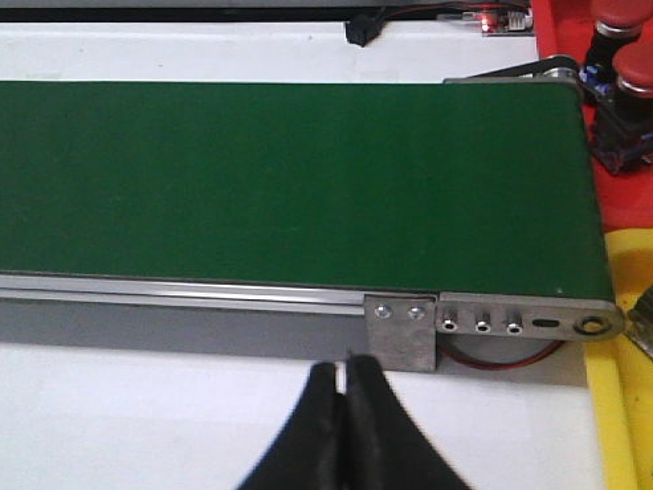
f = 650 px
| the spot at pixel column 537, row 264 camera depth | 29.8 cm |
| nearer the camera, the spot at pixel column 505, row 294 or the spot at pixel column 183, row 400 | the spot at pixel column 505, row 294 |
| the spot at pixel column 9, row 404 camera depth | 36.7 cm |
